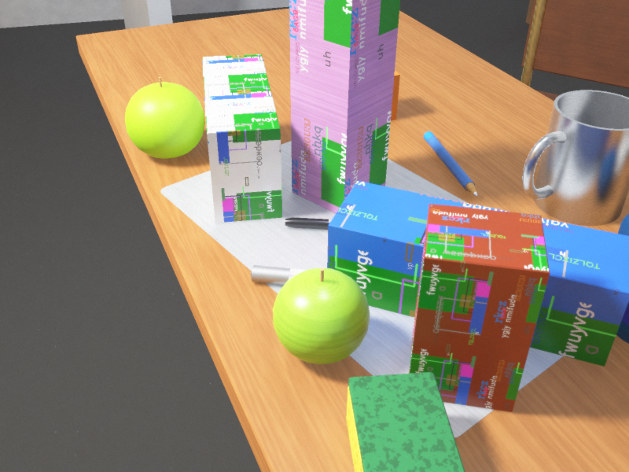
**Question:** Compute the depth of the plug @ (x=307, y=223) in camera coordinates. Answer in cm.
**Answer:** about 62.5 centimetres

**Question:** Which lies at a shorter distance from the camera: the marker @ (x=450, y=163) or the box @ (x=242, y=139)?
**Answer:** the box

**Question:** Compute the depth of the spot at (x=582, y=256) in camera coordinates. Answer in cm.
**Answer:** about 48.3 centimetres

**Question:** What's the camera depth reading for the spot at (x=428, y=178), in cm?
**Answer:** about 70.8 centimetres

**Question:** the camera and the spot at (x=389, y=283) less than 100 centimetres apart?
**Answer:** yes

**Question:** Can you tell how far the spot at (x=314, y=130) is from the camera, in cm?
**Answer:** about 62.0 centimetres

